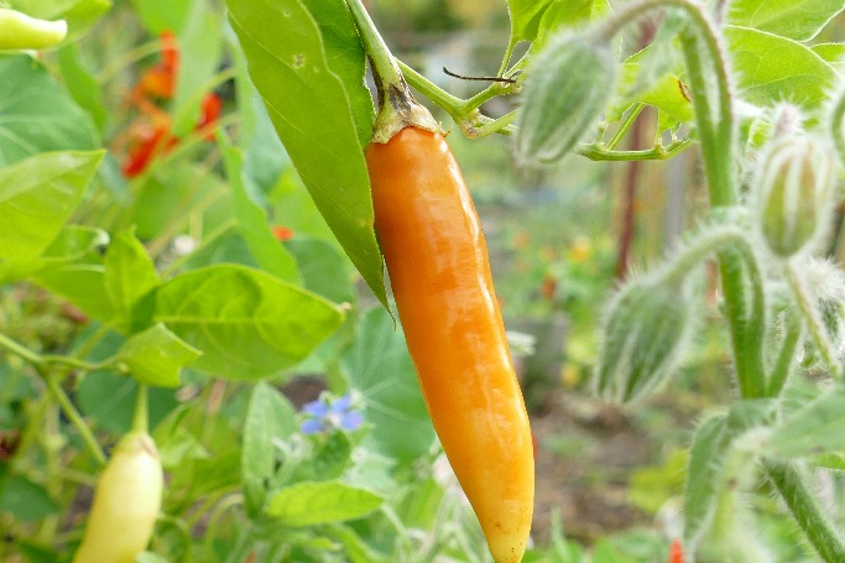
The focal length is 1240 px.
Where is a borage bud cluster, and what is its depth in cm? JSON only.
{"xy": [566, 97], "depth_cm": 16.3}
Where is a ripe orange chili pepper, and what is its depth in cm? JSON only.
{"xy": [454, 321], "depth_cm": 21.4}
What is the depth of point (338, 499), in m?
0.271
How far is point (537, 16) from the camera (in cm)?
21.1
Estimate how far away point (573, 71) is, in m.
0.162
